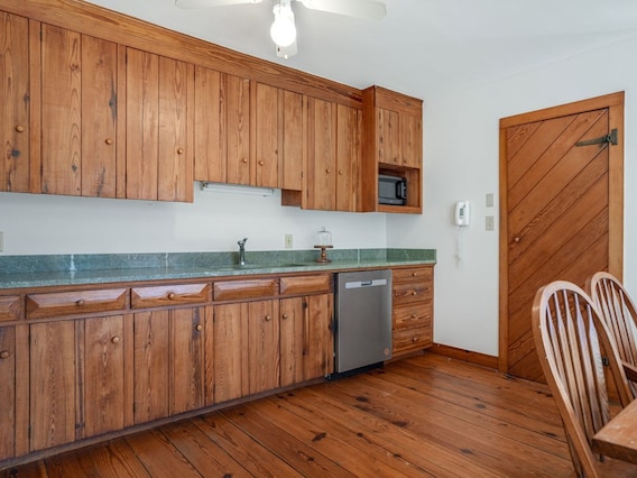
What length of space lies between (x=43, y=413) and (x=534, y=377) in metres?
3.23

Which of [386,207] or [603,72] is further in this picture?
[386,207]

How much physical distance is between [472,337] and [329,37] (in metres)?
2.72

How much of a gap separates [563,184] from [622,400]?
2162mm

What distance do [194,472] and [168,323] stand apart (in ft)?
2.68

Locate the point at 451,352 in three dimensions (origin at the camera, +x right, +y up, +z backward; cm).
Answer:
(124, -106, -375)

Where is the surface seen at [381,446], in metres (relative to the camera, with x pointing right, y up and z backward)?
(0.34, -1.11, -2.18)

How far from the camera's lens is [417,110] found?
3993mm

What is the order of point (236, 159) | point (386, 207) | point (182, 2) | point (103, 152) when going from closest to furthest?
point (182, 2)
point (103, 152)
point (236, 159)
point (386, 207)

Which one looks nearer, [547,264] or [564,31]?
[564,31]

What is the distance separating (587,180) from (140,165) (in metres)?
3.06

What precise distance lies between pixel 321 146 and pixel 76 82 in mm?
1779

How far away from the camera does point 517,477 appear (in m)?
1.87

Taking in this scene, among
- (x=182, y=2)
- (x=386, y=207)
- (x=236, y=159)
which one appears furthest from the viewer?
(x=386, y=207)

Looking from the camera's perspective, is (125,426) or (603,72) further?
(603,72)

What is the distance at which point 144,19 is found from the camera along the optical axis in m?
2.53

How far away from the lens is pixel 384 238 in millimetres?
4412

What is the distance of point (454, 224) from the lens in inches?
147

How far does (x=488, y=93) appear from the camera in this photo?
137 inches

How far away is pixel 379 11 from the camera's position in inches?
79.8

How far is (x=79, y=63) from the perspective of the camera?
7.75ft

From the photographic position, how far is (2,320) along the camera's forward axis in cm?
195

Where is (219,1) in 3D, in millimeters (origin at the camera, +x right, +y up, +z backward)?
(-467, 1119, -1938)
